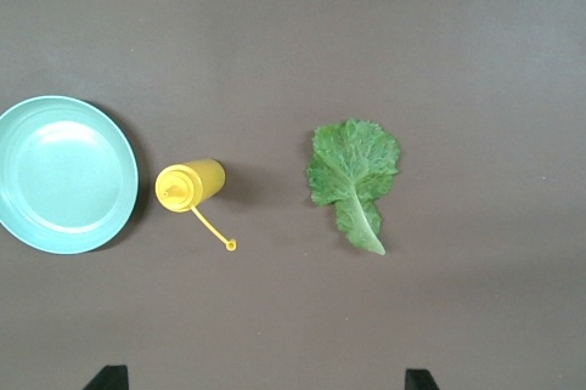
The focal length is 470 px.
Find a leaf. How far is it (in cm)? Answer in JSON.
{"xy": [351, 169], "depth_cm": 58.5}
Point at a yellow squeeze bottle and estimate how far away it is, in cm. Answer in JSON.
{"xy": [186, 185], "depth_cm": 45.7}
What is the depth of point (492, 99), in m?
0.586
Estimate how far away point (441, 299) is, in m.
0.632
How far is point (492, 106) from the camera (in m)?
0.588
